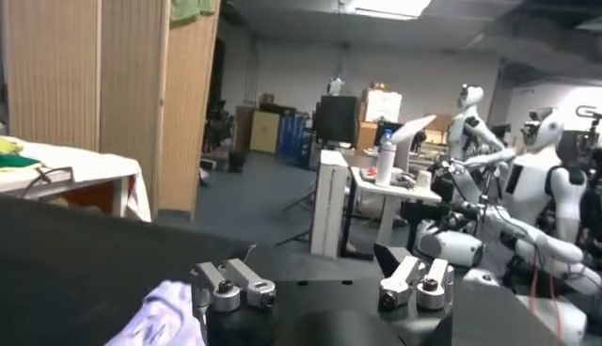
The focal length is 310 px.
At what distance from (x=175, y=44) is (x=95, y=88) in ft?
2.164

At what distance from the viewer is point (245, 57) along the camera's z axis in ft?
23.908

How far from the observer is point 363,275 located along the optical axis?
0.546m

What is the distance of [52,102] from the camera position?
207.4cm

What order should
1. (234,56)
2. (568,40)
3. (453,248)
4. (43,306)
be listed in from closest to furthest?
(43,306)
(453,248)
(568,40)
(234,56)

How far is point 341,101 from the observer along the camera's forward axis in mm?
2136

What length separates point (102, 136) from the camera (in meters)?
2.257

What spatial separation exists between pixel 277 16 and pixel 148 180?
5.328 metres

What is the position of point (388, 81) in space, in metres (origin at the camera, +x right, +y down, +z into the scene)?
(1.972, -2.210, 7.060)

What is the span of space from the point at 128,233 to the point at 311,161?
6.000 m

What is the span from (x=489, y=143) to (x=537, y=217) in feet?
3.113

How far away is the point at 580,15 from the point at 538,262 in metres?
5.391

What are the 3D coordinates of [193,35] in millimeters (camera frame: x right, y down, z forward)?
(-857, -1117, 2408)

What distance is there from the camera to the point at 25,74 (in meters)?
1.968

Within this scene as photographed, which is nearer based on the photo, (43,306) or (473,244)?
(43,306)

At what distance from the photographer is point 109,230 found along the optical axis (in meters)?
0.585

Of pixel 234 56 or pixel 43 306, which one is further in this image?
pixel 234 56

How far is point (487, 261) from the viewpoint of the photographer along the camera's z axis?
9.064ft

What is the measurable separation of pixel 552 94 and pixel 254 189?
6569 millimetres

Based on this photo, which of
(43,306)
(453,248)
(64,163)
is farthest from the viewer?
(453,248)

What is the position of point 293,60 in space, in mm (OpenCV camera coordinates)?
(-210, -2792, 7352)

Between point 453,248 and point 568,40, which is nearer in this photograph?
point 453,248

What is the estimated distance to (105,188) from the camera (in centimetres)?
131.3
